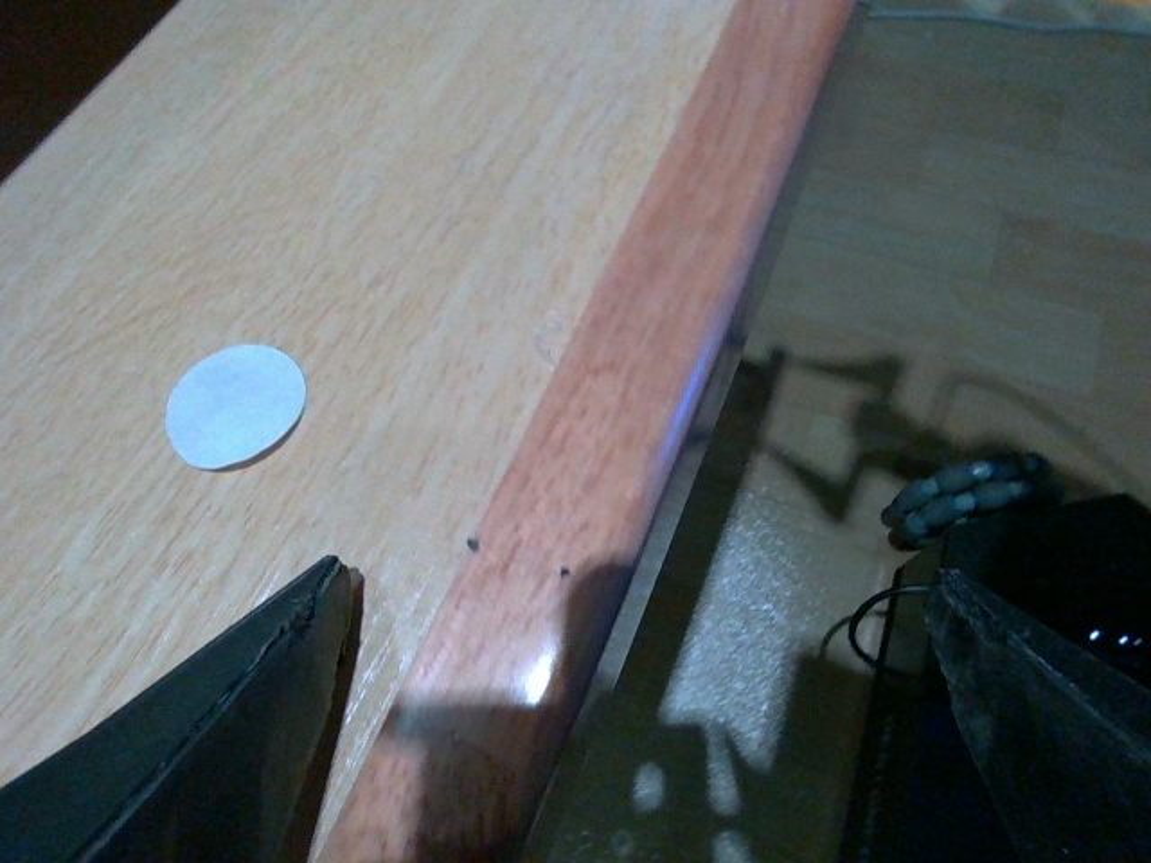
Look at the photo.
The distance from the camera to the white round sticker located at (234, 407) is 0.13 metres.
